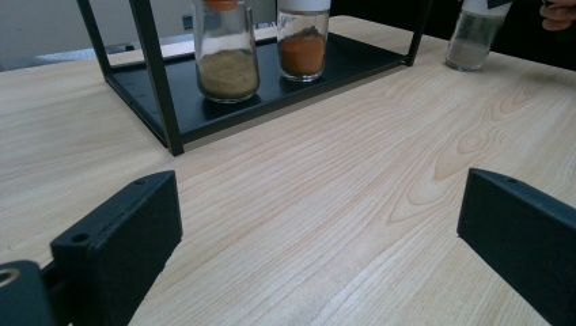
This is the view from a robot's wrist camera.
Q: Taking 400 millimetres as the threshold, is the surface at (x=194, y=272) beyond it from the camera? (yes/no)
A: no
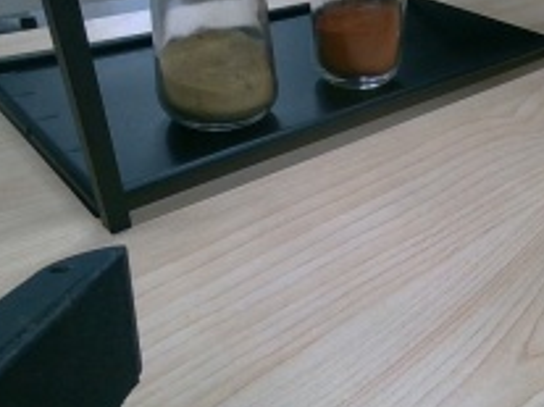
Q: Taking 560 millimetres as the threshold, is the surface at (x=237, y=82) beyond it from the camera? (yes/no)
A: no
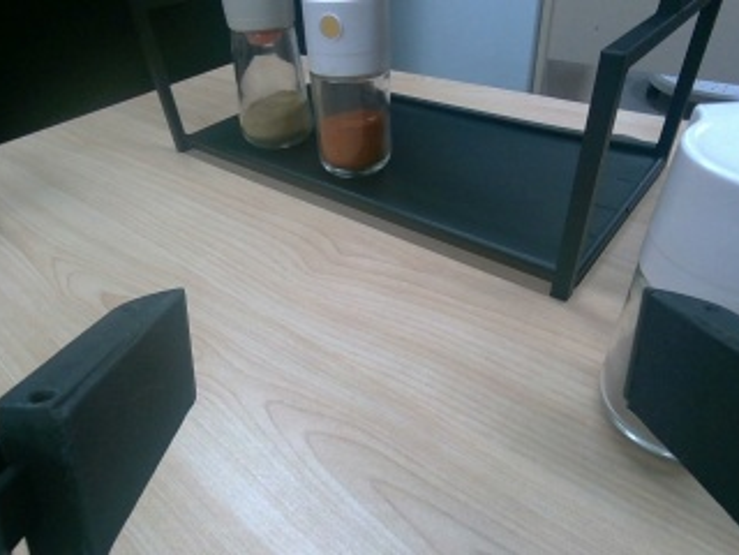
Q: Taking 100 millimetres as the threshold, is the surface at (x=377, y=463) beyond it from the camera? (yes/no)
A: yes
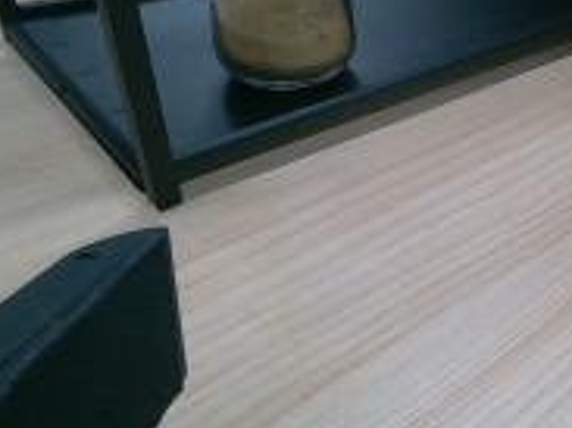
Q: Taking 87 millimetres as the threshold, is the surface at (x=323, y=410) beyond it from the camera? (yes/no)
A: yes
